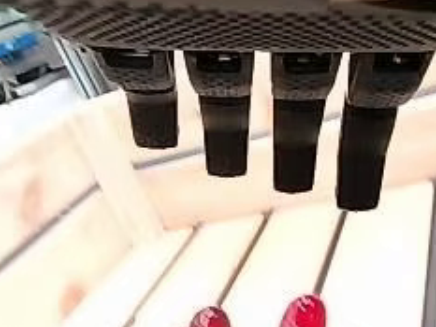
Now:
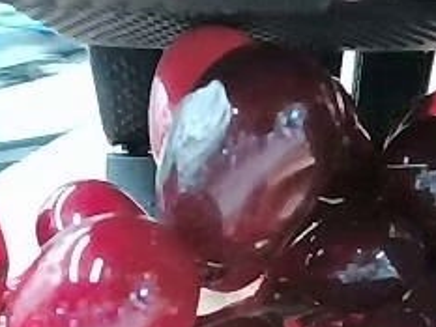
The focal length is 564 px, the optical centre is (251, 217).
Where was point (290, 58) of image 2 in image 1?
on the gripper
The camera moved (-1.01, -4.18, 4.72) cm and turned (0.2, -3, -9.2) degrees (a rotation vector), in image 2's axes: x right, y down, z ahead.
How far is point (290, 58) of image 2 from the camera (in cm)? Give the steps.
Same point in image 1: it moves with the camera, so can't triangulate
Depth by eye ≈ 7.3 cm
